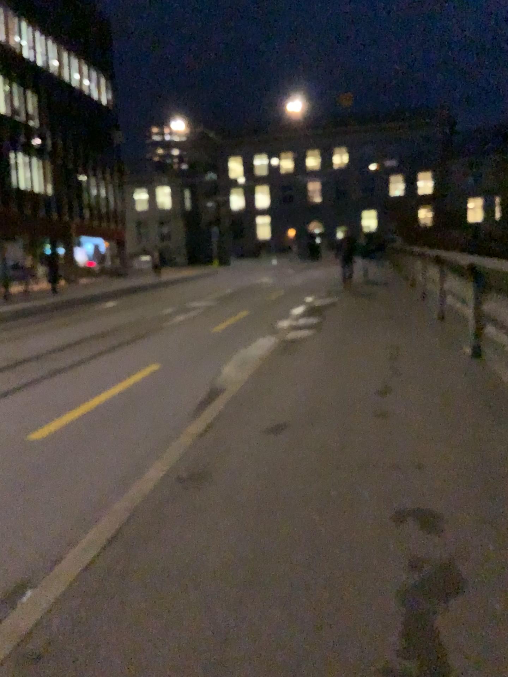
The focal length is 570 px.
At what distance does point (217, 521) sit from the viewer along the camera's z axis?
304 cm

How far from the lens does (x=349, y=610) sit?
7.25 ft

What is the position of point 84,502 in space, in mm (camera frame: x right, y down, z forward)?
(-1051, 1071, 3572)

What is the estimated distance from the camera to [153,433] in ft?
15.6

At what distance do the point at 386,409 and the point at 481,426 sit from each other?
0.84 metres

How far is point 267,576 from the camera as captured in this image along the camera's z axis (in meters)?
2.49

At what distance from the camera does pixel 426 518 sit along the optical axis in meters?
2.88

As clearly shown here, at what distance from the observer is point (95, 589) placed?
8.22 feet

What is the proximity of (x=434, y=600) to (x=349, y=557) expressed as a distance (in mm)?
451

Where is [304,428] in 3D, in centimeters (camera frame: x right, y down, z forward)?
(40, 76, 448)

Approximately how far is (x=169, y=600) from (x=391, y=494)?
1.40m

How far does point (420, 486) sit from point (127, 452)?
2.24 m

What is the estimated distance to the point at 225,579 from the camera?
98.1 inches

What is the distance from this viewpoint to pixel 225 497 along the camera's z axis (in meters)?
3.33

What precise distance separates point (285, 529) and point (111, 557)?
34.1 inches

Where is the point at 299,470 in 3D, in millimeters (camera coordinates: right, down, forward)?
(294, 891, 3646)

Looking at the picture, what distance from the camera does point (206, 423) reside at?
488 cm
